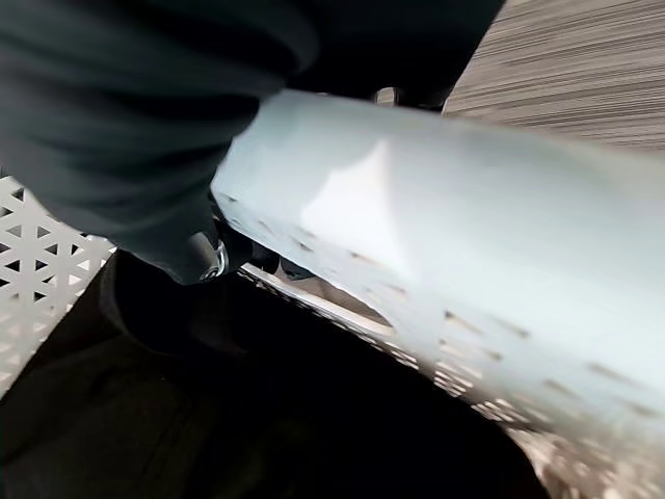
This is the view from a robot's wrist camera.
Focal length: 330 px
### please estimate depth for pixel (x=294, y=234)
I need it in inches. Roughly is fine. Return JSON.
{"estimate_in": 3}

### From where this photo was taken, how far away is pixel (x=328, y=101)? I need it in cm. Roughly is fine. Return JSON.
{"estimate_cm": 6}

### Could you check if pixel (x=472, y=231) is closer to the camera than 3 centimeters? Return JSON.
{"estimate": false}

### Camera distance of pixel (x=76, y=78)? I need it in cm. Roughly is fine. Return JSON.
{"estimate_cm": 4}

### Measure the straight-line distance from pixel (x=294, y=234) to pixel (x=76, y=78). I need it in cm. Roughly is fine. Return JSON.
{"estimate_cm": 4}

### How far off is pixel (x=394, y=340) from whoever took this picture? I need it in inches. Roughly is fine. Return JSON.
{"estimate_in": 3}

